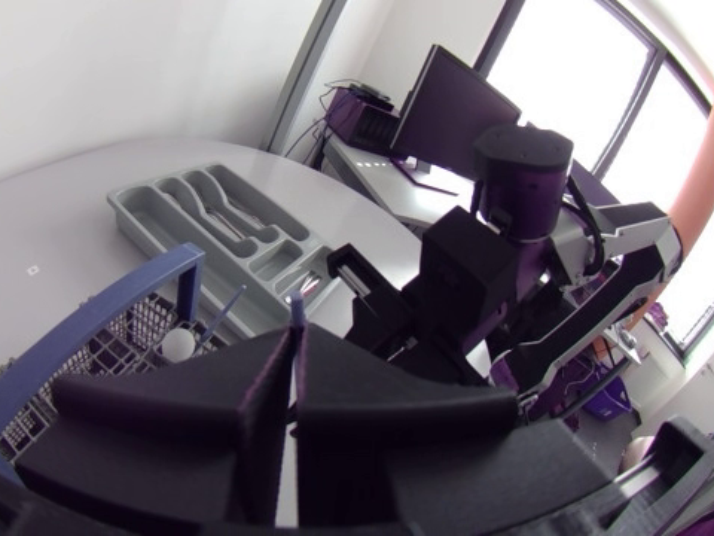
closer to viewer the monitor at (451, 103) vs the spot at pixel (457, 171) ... The monitor at (451, 103)
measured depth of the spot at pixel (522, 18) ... 61.1 inches
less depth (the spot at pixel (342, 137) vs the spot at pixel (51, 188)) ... The spot at pixel (51, 188)
